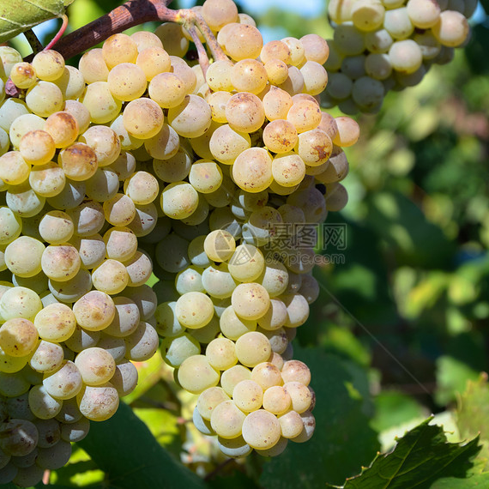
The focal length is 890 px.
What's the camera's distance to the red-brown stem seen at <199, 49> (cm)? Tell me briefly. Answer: Its depth is about 29.8 cm.
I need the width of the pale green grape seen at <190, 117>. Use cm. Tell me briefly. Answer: The pale green grape seen at <190, 117>: about 1.4 cm.
